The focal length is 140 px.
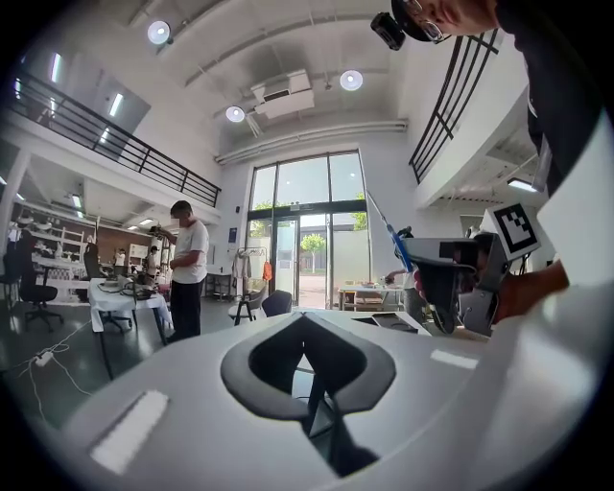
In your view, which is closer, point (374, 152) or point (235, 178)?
point (374, 152)

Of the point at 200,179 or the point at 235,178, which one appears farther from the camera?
the point at 235,178

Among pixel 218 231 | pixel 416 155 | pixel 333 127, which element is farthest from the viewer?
pixel 218 231

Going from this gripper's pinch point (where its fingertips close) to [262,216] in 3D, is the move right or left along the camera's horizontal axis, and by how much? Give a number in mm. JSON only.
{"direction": "left", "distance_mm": 1256}

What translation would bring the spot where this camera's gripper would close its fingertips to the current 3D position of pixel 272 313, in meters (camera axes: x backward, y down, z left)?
(-1.318, 0.693, 0.332)

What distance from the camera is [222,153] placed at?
4454mm

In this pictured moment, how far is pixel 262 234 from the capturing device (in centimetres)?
422.2

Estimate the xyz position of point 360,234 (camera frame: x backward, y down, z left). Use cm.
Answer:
(-352.4, -21.4, -143.7)

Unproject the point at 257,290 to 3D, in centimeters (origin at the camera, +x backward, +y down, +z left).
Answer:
(-406.8, 140.3, 136.2)

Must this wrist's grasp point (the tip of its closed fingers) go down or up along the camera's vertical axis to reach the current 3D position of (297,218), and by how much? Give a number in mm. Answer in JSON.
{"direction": "up", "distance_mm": 749}

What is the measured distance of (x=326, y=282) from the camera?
3.548 meters

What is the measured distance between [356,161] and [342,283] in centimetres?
351.6

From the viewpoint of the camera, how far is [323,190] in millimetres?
3959

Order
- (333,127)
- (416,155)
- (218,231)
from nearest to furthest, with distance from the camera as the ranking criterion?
(416,155)
(333,127)
(218,231)

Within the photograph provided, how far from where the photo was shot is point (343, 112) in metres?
3.730

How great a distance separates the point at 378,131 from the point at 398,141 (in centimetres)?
65.8

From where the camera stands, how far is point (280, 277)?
12.752 ft

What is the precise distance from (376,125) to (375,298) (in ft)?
14.937

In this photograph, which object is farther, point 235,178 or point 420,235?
point 235,178

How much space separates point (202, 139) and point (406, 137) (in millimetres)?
6372

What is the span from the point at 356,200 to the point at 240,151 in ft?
13.157

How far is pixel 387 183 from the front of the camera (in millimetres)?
3257

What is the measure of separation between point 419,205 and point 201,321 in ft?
16.826

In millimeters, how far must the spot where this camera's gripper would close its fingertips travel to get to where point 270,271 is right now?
3601

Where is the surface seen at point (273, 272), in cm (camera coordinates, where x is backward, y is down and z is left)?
(-392.6, 83.5, 82.5)

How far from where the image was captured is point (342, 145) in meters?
3.761

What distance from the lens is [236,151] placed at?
411.2cm
